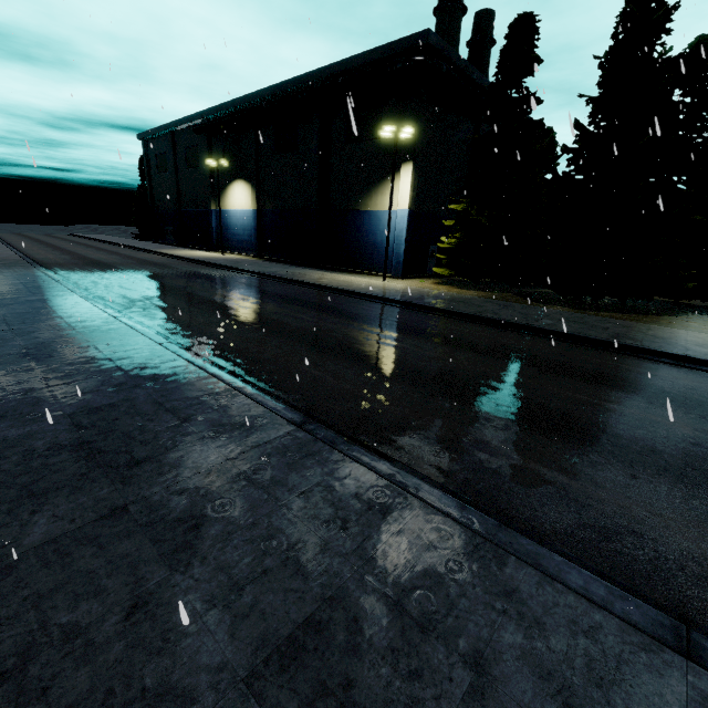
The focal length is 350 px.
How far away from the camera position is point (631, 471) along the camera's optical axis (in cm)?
562

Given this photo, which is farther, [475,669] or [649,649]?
[649,649]

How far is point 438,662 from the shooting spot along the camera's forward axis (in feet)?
8.87

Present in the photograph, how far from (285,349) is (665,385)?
10.4 m

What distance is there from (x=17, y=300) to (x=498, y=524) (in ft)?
57.2

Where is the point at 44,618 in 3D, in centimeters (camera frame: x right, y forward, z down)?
(-248, 284, 212)

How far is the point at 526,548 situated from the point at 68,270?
1153 inches

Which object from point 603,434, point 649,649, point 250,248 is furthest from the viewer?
point 250,248

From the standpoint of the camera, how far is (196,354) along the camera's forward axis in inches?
370

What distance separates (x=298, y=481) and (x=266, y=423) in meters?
1.60

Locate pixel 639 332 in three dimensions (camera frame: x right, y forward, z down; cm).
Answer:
(1140, 1412, -86)

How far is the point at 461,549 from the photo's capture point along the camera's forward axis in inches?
146

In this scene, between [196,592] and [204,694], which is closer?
[204,694]

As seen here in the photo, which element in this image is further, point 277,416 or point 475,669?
point 277,416

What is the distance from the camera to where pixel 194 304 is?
51.0ft

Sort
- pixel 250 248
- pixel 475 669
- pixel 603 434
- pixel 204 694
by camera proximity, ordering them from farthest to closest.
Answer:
pixel 250 248
pixel 603 434
pixel 475 669
pixel 204 694

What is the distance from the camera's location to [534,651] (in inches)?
111

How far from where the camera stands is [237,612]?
9.75 ft

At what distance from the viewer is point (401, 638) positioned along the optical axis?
2.85m

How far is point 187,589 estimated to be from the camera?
314 centimetres

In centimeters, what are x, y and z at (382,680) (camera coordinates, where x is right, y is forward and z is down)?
(20, 257, 237)

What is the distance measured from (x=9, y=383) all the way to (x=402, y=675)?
8.27 metres

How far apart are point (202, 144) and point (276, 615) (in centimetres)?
5378
